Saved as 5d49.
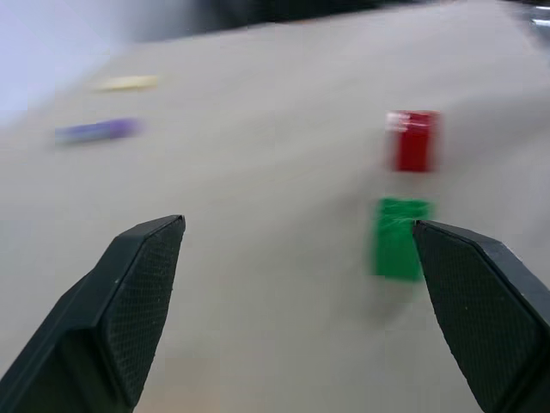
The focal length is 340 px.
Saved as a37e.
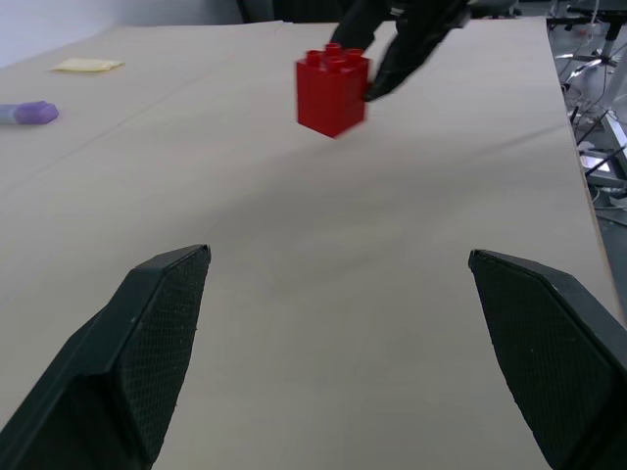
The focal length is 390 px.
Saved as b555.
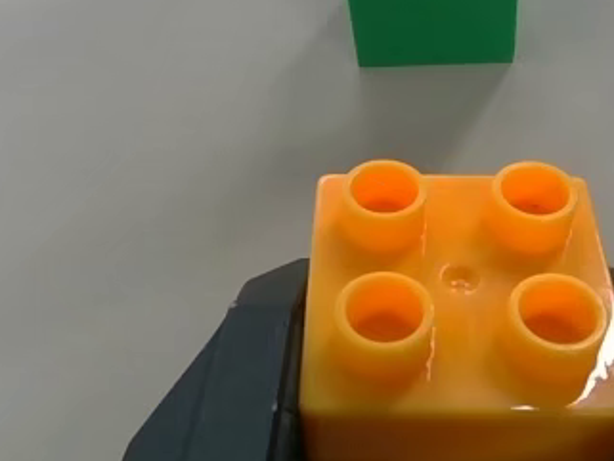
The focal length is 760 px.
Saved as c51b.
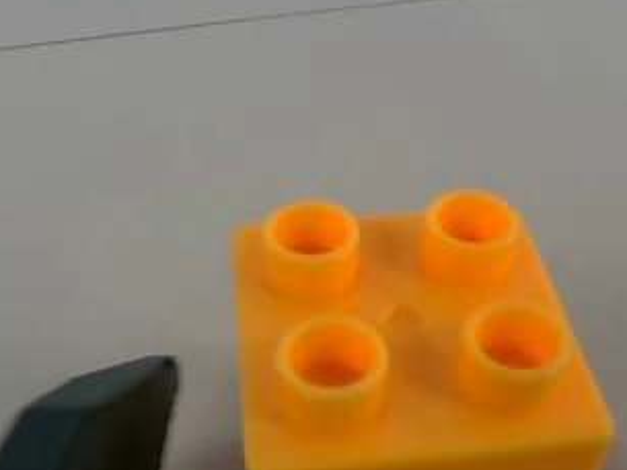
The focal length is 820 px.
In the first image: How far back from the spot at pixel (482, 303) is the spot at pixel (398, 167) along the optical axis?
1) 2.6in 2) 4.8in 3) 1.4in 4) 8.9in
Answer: 4)
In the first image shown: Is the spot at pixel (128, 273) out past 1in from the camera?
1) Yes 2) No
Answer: 1)
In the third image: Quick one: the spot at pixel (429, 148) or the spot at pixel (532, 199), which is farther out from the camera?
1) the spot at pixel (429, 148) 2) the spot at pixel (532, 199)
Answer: 1)
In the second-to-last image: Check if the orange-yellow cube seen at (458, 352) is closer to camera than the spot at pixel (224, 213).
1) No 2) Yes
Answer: 2)
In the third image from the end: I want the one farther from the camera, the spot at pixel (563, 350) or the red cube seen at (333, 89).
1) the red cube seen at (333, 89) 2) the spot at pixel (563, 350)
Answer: 1)
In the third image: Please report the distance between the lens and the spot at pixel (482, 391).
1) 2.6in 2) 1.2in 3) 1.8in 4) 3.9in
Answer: 1)
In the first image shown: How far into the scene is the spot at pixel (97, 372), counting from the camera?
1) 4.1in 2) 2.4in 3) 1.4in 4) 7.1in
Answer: 2)
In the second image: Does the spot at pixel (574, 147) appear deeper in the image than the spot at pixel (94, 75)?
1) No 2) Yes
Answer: 1)
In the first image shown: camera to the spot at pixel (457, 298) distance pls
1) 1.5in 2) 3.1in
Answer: 2)
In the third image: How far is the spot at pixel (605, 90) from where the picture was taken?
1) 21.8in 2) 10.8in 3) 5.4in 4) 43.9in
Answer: 3)
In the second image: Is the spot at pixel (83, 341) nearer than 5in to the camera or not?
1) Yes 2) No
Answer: 1)
